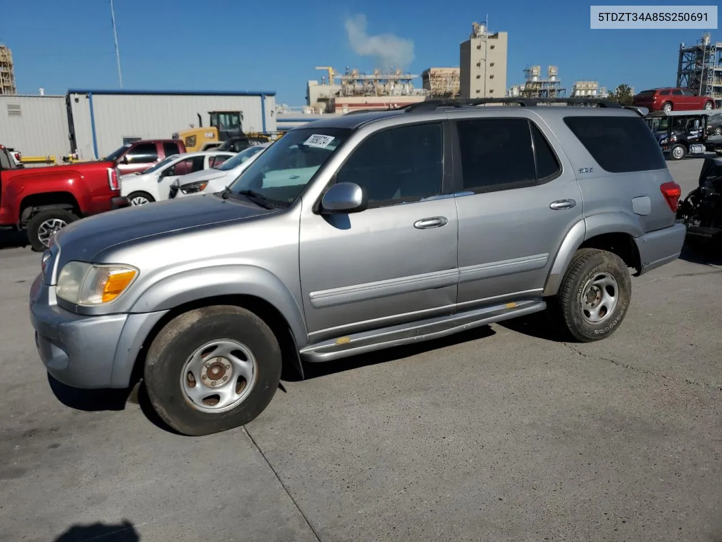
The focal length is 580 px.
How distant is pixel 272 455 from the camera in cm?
333

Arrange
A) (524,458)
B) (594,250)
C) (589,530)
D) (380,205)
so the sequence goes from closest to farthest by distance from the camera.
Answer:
(589,530) → (524,458) → (380,205) → (594,250)

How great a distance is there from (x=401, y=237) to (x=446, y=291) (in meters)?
0.56

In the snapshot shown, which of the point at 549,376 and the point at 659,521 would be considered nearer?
the point at 659,521

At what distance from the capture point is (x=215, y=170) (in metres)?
11.0

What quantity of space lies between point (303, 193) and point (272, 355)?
1034 millimetres

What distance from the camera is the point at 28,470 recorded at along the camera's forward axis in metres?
3.24

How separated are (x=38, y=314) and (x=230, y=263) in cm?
115

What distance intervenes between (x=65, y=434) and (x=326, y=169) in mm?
2327

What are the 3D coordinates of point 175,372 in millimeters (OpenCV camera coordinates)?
(-1059, 576, 3330)

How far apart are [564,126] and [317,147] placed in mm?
2060

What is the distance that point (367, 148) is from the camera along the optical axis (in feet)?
12.9

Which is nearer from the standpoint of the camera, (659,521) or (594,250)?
(659,521)

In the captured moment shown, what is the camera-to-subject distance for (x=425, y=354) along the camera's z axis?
15.6 ft

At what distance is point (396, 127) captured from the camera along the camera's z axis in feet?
13.3

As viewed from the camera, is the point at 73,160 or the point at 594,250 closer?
the point at 594,250

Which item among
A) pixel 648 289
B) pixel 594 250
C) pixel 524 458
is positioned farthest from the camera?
pixel 648 289

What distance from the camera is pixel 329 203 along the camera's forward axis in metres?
3.54

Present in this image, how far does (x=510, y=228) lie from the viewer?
4.26 metres

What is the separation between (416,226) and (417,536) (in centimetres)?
195

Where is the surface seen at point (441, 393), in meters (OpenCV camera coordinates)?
(0.56, 0.85, 4.05)

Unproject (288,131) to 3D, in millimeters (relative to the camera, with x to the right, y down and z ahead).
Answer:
(-608, -1158, 4872)

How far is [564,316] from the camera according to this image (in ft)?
15.6
